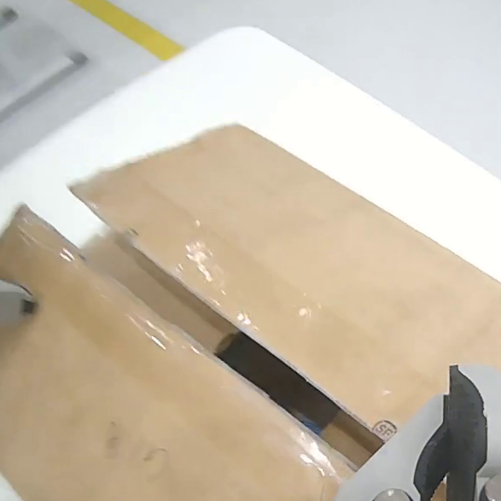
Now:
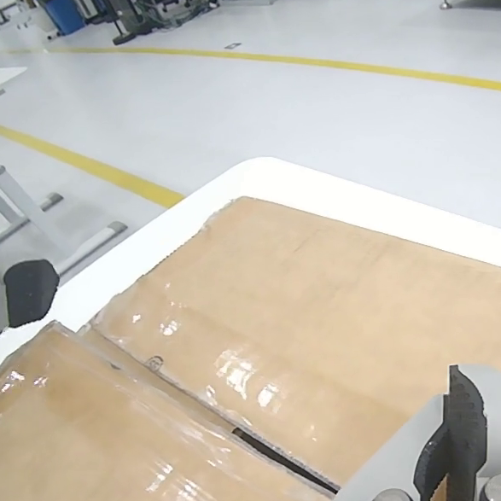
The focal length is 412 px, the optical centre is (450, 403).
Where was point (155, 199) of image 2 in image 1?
[118, 27]
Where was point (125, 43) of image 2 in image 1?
out of view
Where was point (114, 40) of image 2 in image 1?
out of view
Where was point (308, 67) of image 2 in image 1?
out of view
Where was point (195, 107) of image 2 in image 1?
out of view
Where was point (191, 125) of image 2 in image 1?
out of view
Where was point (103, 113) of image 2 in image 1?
out of view
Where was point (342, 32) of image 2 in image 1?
out of view
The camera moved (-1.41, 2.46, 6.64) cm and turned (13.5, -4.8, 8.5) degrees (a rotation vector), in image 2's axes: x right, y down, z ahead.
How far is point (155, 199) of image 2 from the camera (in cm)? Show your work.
In image 1: (118, 27)
Lens distortion: too large to triangulate
Estimated depth ≈ 186.0 cm
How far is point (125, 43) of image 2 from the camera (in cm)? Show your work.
In image 1: out of view, so can't triangulate
Estimated depth ≈ 371.4 cm
